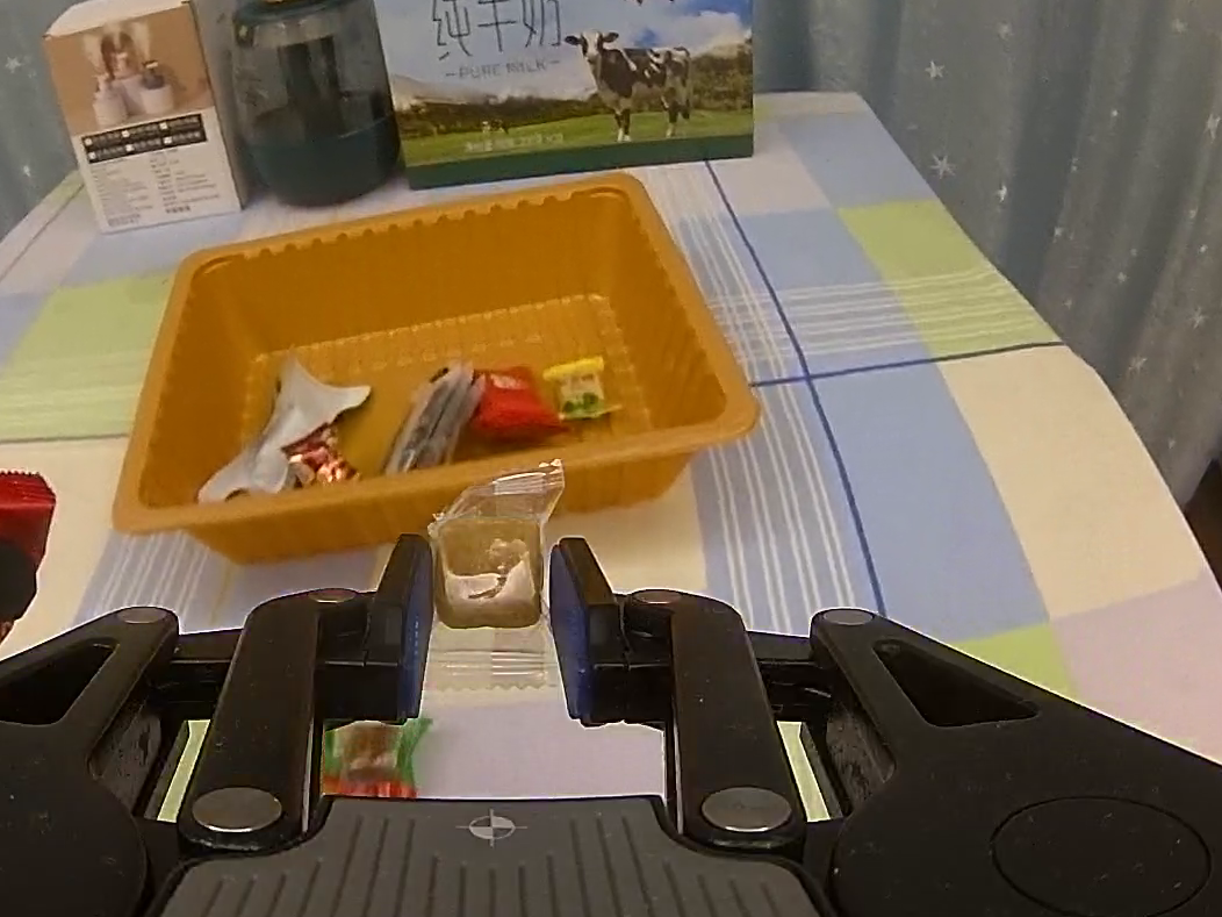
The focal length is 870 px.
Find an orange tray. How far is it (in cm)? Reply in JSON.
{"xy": [534, 278], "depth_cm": 50.5}
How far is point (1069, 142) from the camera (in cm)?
87.2
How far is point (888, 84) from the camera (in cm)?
80.0
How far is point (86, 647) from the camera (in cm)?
8.1
